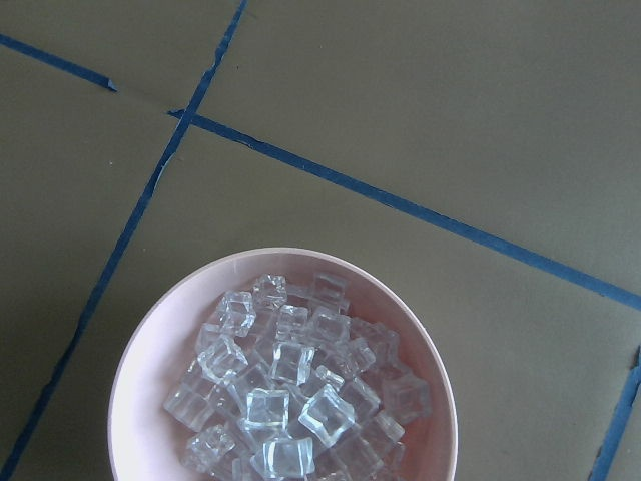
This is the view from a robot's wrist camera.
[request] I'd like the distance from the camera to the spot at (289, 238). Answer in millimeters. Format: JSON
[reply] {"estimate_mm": 380}
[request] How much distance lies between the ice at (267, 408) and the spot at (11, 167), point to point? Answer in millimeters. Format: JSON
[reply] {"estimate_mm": 329}
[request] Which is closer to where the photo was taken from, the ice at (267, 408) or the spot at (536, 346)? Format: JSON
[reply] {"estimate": "ice at (267, 408)"}
